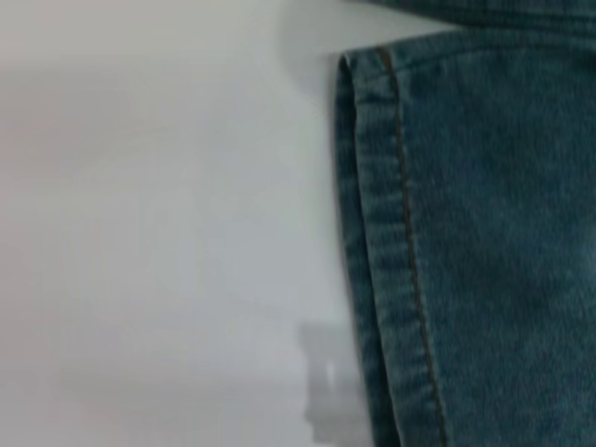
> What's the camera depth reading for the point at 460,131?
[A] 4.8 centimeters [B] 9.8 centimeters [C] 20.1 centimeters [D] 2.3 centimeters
[C] 20.1 centimeters
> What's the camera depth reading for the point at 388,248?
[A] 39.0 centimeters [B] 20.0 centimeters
[B] 20.0 centimeters
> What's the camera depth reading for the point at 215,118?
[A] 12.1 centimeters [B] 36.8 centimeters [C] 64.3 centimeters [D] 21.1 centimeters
[D] 21.1 centimeters
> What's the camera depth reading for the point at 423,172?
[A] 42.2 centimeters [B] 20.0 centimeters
[B] 20.0 centimeters
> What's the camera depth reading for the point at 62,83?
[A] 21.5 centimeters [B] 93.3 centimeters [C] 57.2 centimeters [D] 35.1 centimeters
[A] 21.5 centimeters
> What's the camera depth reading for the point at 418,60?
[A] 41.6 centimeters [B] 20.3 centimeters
[B] 20.3 centimeters
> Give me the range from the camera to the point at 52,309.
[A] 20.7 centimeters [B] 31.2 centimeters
[A] 20.7 centimeters
